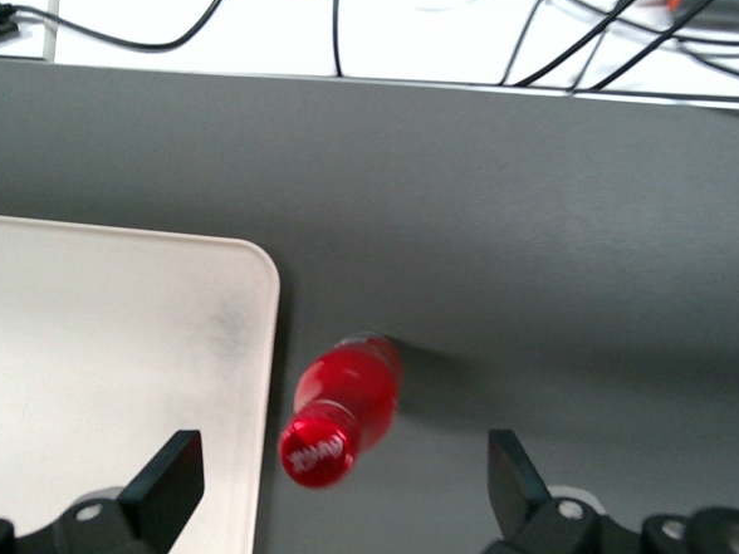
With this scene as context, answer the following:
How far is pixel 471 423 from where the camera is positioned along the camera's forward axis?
1.136 ft

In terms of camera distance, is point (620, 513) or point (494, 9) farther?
point (494, 9)

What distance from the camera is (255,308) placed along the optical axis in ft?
1.181

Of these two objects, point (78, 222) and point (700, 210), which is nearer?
point (700, 210)

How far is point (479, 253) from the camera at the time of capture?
0.350 metres

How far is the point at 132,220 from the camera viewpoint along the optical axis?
14.51 inches

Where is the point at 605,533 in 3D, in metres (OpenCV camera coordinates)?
(0.045, 0.049, 0.092)

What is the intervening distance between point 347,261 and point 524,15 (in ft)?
0.746

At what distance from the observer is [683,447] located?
1.098 feet

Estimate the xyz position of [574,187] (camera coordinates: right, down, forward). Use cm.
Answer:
(14.8, -6.4, 34.6)

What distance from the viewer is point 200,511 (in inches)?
14.15

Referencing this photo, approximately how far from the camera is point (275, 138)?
36.2cm

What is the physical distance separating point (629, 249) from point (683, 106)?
0.360 ft

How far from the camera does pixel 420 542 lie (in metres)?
0.346

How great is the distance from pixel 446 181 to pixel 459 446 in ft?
0.628

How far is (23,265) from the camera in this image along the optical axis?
37.3 cm

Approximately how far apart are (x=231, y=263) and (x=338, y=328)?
9.4 centimetres

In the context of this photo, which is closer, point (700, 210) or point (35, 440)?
point (700, 210)

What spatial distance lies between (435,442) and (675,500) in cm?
17.0

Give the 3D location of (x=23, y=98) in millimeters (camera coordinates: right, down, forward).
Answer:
(-273, -141, 377)

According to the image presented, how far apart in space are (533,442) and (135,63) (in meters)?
0.418
